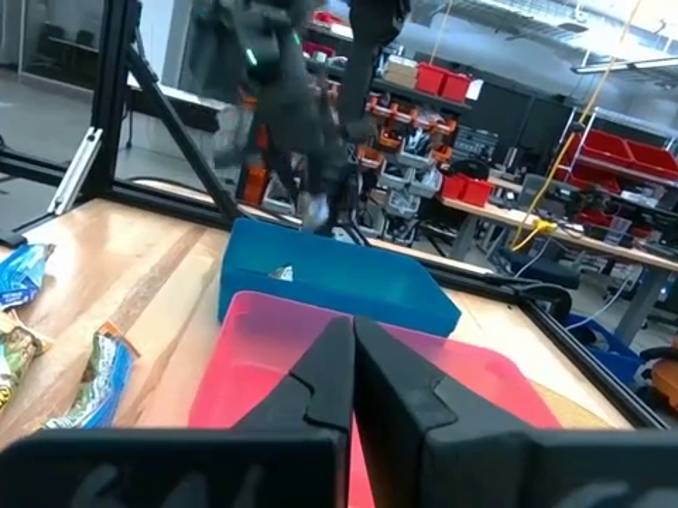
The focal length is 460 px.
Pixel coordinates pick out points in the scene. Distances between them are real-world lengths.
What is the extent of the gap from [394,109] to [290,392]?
2.217 meters

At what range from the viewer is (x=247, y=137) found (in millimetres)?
475

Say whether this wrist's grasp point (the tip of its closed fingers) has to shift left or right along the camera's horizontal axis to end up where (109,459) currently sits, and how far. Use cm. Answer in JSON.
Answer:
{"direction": "left", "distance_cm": 1.9}

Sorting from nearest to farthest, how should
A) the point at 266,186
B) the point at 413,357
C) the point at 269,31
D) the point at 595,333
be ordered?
the point at 413,357 < the point at 269,31 < the point at 266,186 < the point at 595,333

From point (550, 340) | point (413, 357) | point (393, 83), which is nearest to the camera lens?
point (413, 357)

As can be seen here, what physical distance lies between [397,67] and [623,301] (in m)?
2.651

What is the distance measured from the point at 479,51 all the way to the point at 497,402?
4.759m

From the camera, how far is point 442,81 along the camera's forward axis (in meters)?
2.145

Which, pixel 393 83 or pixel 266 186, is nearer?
pixel 393 83

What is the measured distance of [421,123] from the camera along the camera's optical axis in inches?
84.47

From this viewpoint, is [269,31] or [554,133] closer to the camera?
[269,31]

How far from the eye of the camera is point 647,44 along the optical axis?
4.379 meters

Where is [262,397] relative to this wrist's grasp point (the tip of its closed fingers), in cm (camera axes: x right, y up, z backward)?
(-6.6, -10.0, -26.3)

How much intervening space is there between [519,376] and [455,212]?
2.383 meters

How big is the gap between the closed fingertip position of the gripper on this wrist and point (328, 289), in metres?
0.326

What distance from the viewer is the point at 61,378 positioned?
32.1cm

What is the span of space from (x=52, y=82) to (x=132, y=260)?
5.072 meters

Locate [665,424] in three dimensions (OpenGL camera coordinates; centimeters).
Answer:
(34.2, -17.9, -50.2)

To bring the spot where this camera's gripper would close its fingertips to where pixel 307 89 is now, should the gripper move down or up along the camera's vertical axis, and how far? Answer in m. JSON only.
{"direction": "up", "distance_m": 0.188}

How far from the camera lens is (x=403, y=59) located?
2130 mm

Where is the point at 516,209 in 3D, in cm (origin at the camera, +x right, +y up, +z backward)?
(95.9, 24.2, -256.4)

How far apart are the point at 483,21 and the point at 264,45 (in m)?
4.710

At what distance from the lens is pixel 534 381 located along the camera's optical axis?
1.797 ft

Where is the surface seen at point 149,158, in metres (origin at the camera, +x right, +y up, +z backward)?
(-1.541, 0.772, -3.586)

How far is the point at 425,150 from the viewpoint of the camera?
219.2 cm

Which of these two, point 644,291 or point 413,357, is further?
point 644,291

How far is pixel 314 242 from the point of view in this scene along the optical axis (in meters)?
0.606
